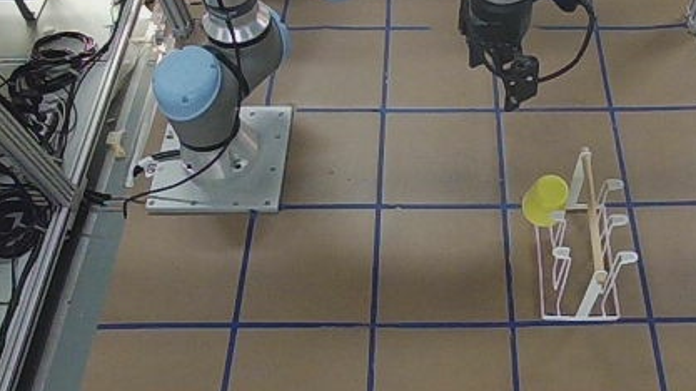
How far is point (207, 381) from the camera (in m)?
1.014
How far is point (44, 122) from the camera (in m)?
2.087
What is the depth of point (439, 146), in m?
1.254
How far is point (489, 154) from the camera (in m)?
1.239
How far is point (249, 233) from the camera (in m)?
1.154
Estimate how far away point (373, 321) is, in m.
1.063
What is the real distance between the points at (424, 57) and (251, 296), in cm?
65.2
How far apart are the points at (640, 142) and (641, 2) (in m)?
0.424
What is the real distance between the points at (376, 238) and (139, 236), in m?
0.443
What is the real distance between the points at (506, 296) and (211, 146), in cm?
59.6
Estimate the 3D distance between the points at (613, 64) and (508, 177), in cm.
39.1
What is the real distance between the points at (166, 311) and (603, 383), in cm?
75.6
